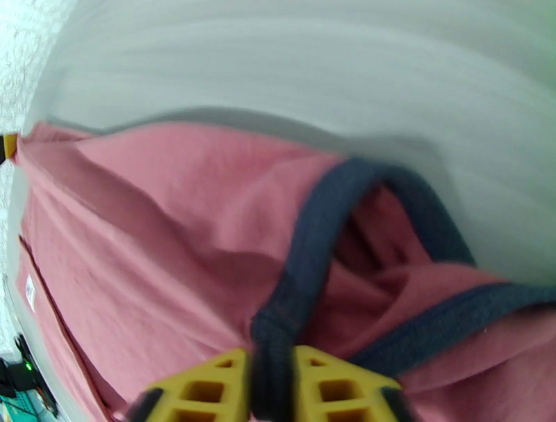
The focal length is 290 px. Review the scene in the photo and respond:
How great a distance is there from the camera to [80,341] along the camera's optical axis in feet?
0.672

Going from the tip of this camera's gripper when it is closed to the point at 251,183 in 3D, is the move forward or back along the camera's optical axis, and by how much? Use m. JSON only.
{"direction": "forward", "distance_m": 0.031}

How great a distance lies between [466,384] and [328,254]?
74 millimetres

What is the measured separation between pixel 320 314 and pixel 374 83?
90 mm

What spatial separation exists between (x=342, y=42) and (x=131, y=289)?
17.3 cm

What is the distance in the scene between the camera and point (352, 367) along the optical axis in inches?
2.86

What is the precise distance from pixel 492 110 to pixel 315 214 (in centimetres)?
8.2

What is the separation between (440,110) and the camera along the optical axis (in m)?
0.091

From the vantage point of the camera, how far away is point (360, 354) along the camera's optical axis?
8.2 centimetres

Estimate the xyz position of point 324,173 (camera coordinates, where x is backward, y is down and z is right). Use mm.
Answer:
(-104, -15, 17)

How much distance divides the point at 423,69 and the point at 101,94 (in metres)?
0.241

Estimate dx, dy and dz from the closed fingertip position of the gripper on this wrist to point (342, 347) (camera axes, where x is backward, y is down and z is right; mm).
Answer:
(0, -4, 20)

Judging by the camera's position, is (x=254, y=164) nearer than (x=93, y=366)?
Yes

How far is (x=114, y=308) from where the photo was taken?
0.171 metres

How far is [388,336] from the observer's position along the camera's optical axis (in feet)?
0.262

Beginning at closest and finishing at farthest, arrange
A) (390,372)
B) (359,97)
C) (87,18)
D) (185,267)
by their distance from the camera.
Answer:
(390,372), (359,97), (185,267), (87,18)

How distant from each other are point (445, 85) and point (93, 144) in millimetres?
228

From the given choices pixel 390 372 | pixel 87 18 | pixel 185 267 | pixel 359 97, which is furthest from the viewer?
pixel 87 18

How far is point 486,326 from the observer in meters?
0.069

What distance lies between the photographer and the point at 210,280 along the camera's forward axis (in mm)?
126

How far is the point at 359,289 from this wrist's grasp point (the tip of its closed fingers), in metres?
0.035

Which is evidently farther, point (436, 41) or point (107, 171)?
point (107, 171)

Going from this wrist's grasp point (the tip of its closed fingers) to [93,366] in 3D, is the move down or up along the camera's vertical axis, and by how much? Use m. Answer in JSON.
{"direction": "down", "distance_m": 0.089}

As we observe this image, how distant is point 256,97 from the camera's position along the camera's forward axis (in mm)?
127

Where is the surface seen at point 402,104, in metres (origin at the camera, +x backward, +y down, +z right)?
(-0.098, -0.042, 0.048)

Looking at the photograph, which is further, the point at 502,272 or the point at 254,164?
the point at 254,164

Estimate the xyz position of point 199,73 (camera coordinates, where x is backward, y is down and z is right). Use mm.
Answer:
(-146, -79, -43)
